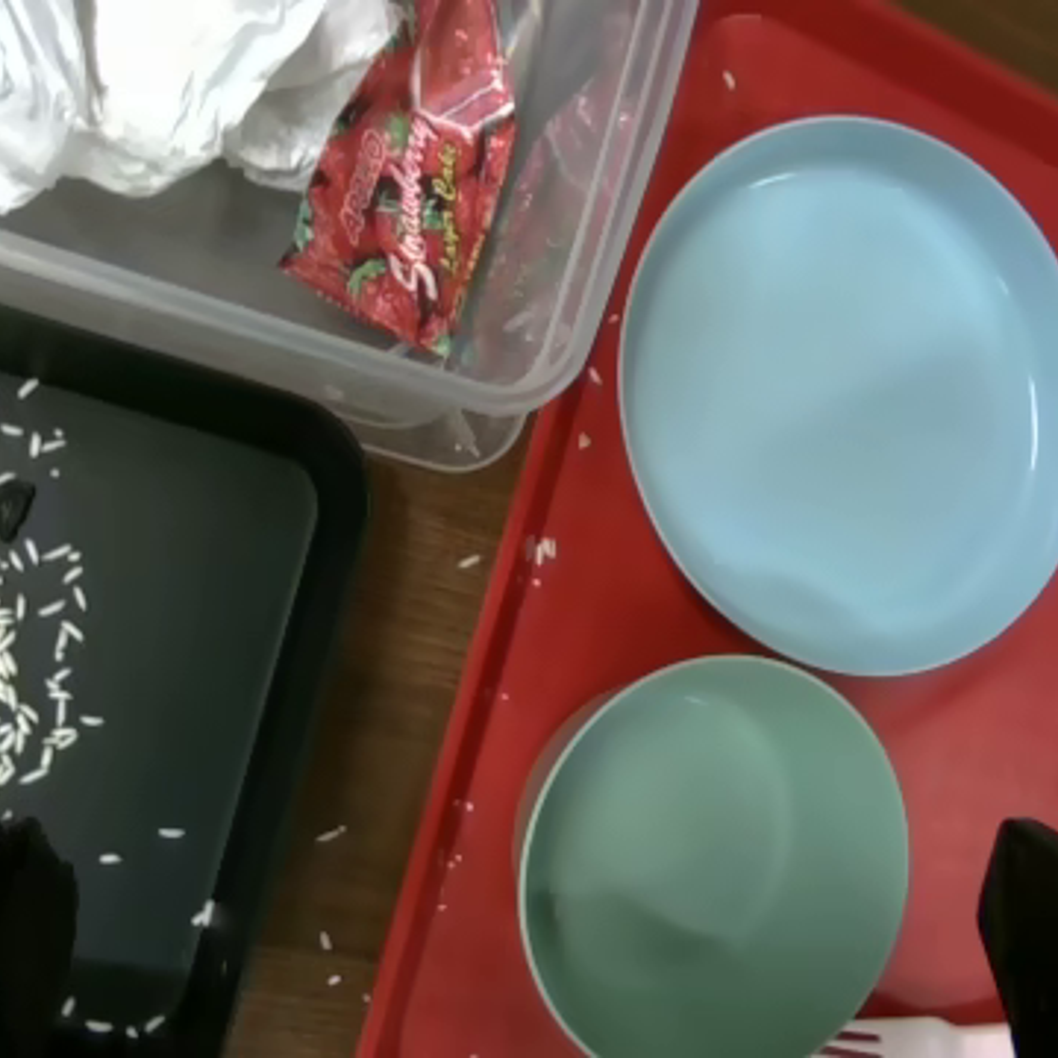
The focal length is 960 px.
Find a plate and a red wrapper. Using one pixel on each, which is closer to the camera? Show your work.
Plate: at (856, 395), depth ≈ 33.1 cm
Red wrapper: at (412, 166), depth ≈ 27.3 cm
Comparison: 27.3 < 33.1
Answer: red wrapper
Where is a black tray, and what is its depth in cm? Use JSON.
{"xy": [210, 498], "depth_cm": 26.8}
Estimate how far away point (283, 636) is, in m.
0.274
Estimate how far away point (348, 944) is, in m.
0.276
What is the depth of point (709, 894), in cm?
30.7
